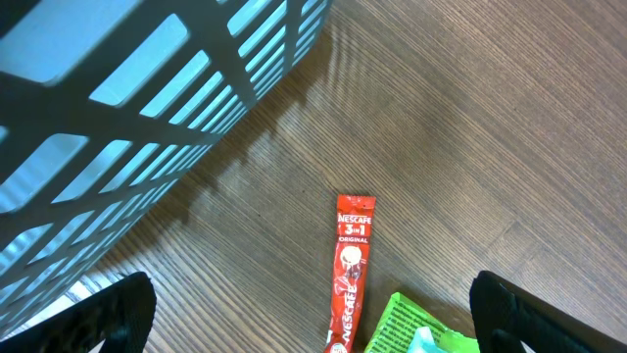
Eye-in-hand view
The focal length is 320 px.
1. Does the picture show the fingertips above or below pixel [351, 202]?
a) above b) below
b
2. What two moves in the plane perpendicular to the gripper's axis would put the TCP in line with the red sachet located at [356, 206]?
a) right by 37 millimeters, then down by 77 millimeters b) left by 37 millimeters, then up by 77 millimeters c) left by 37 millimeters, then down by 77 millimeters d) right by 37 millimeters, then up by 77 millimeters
a
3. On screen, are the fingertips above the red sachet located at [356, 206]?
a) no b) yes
a
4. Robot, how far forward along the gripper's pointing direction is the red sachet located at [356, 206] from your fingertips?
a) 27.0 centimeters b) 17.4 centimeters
b
